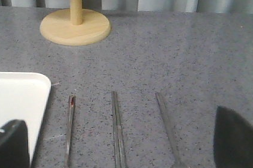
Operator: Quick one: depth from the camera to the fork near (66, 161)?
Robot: 35.8 centimeters
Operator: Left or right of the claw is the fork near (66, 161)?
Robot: left
